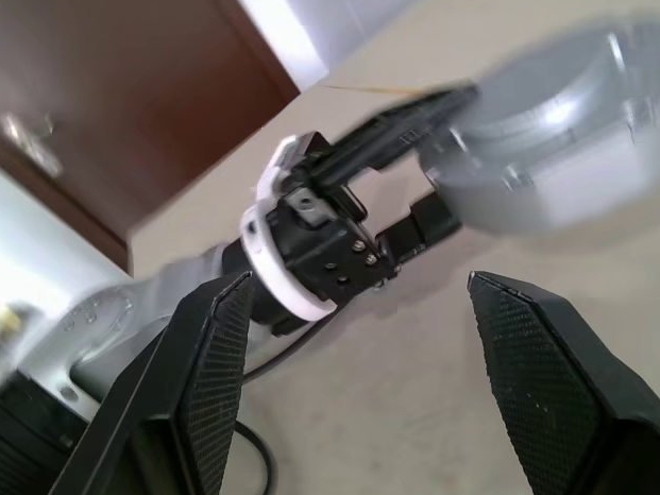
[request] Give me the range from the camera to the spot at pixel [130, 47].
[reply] 87.8 centimetres
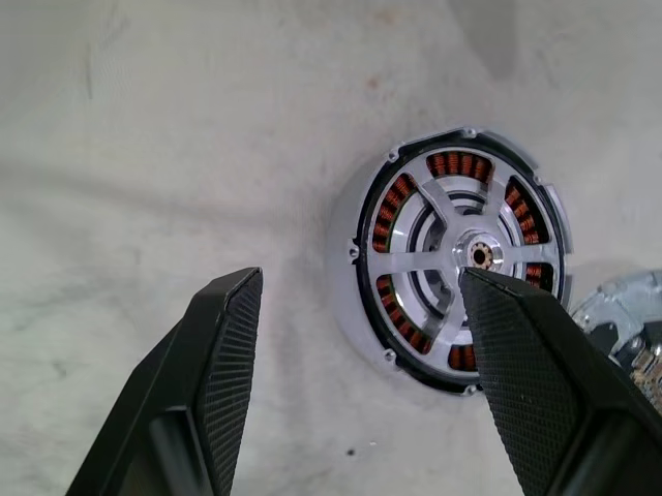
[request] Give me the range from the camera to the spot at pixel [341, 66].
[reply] 14.7 centimetres
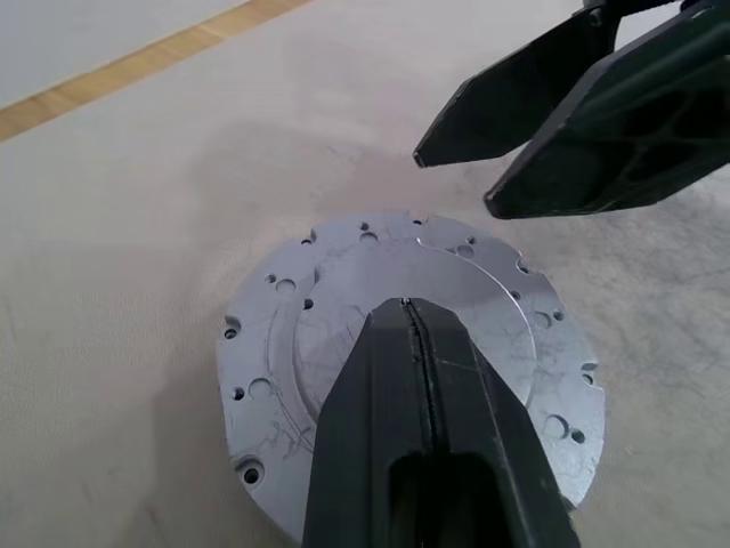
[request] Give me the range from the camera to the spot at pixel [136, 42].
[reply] 22.0 centimetres
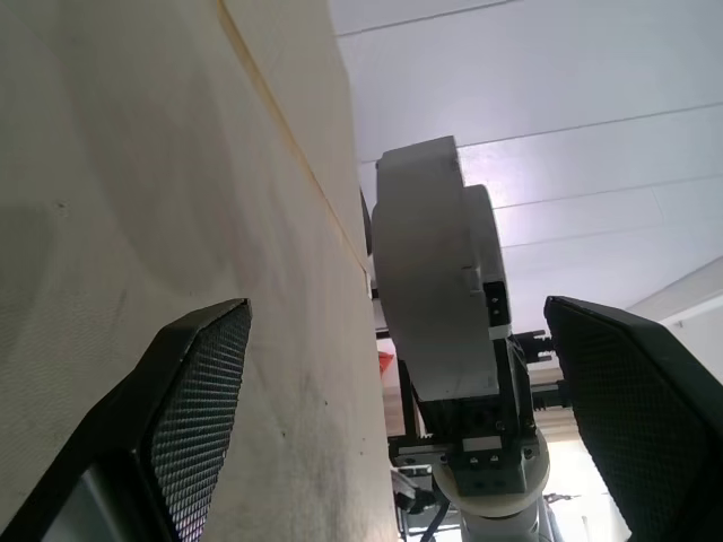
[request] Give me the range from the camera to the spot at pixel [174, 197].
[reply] 15.1 centimetres
